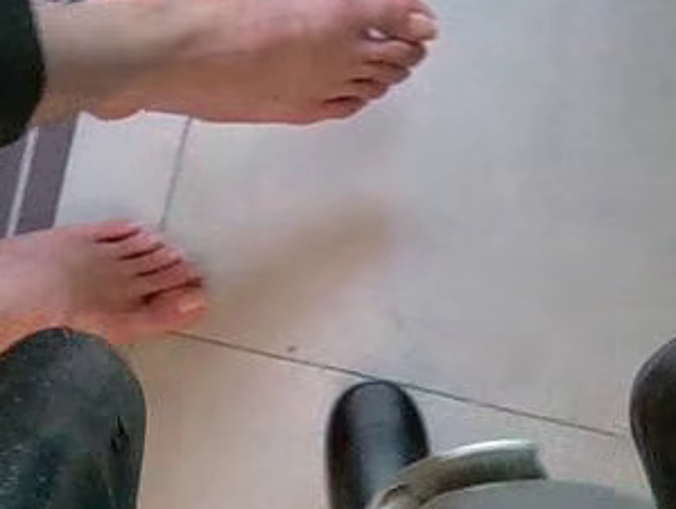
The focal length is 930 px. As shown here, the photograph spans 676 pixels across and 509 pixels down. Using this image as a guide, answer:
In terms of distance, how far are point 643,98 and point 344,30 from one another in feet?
0.847

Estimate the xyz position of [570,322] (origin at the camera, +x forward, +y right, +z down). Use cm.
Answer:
(64.3, 16.7, 4.9)

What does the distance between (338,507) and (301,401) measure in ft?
0.259

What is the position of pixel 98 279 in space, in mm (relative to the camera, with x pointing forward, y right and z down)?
(611, -162, 18)

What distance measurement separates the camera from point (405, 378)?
63.8 cm

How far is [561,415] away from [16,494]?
60.5 cm

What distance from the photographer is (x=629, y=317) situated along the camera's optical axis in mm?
644

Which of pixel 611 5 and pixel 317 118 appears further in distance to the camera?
pixel 611 5

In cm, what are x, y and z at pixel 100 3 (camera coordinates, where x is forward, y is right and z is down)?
(42.4, -10.9, -11.4)

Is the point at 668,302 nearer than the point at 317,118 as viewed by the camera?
No

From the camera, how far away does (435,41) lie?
0.673m

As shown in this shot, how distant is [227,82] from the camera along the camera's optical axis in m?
0.494

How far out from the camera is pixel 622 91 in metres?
0.668

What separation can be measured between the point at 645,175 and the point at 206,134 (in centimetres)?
31.8

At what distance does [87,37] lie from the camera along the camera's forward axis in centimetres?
39.8

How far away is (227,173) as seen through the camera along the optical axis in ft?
2.155

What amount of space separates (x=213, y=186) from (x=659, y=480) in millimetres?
577

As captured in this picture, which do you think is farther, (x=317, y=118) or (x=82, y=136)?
(x=82, y=136)

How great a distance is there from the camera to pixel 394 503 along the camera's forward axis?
34.9cm

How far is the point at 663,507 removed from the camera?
0.097 m

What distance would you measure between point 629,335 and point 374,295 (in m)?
0.185
